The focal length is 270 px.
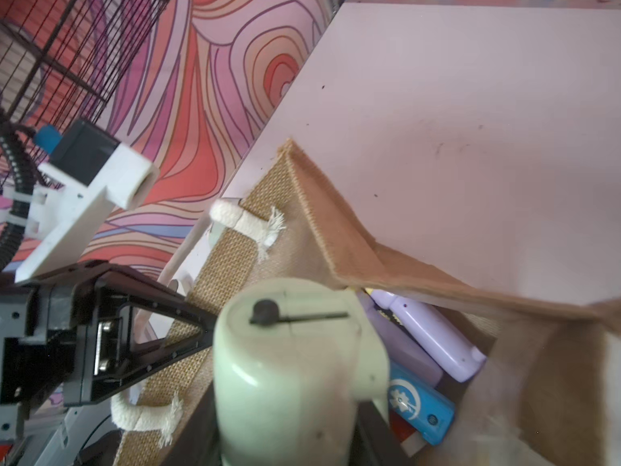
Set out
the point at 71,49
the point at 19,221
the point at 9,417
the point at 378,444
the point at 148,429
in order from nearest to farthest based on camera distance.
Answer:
1. the point at 378,444
2. the point at 9,417
3. the point at 19,221
4. the point at 148,429
5. the point at 71,49

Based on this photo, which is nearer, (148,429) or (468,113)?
(148,429)

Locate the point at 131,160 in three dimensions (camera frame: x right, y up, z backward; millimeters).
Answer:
(-108, 41, -153)

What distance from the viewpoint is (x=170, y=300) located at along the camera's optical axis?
0.170 m

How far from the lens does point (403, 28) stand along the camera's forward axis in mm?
473

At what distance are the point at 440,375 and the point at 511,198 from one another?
7.90 inches

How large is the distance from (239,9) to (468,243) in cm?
50.5

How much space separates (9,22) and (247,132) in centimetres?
36.8

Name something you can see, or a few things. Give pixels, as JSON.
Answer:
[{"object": "pale green flashlight", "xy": [287, 344]}]

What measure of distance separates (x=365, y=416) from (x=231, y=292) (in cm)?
14.3

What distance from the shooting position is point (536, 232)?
31.2 cm

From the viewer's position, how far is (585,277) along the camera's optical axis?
28.5 cm

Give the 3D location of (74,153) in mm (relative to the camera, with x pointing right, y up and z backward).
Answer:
(-135, 42, -141)

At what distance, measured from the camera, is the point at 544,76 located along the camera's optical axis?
358 millimetres

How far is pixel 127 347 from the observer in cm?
16.4

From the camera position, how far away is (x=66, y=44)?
1.048ft

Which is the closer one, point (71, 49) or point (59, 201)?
point (59, 201)

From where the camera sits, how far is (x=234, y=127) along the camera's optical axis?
1.814 feet
